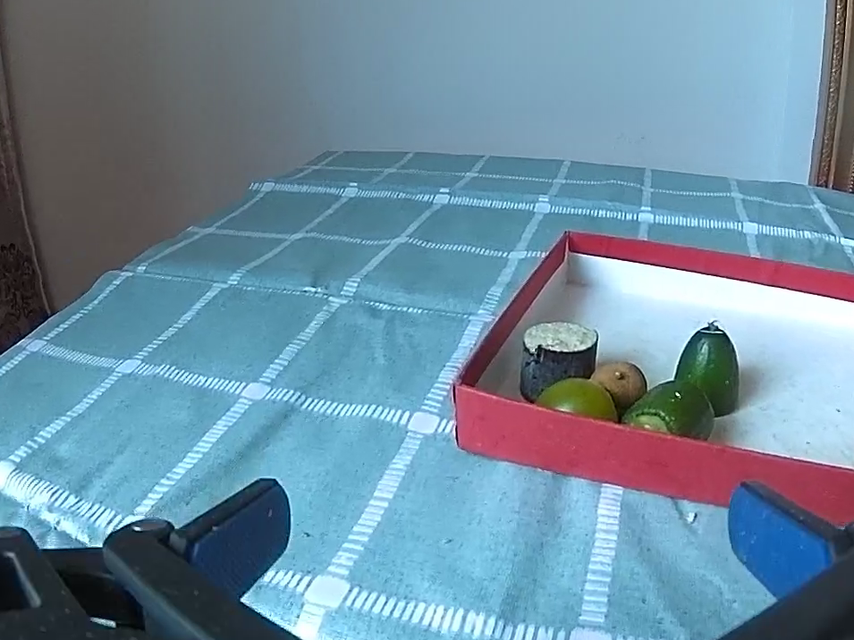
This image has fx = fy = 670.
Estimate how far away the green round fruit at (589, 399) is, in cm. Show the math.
Real size ≈ 2.8 cm
Opposite edges: (546, 389), (614, 405)
Apparent size = √((614 - 546)² + (405 - 389)²) = 70 px
Depth = focal length · real size / apparent size = 670 · 2.8 / 70 = 26.8 cm
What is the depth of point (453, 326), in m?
0.382
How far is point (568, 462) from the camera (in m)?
0.262
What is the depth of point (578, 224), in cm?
54.0
